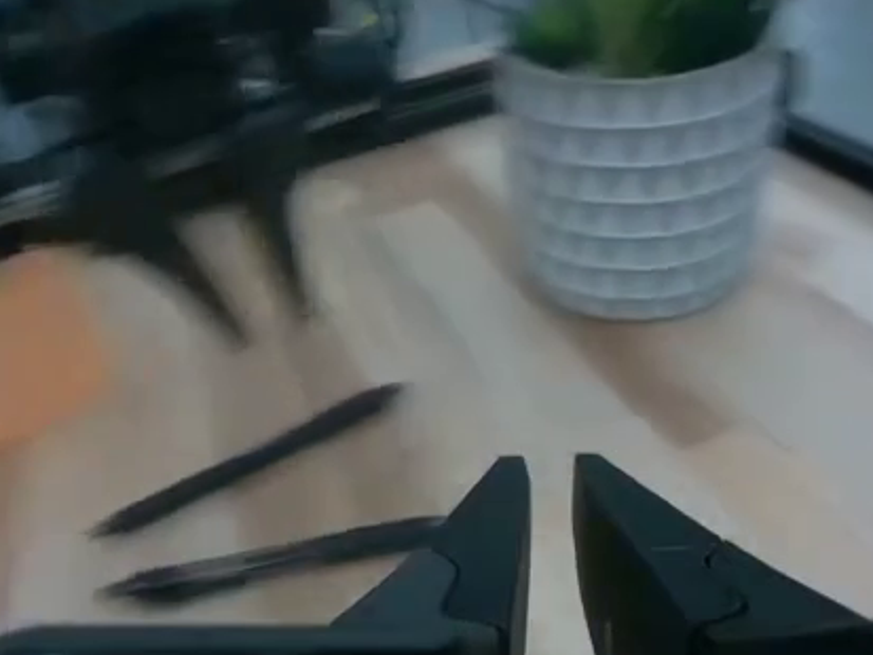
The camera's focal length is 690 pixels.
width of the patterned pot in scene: 12.0cm.
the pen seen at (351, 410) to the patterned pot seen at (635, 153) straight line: 17.2cm.
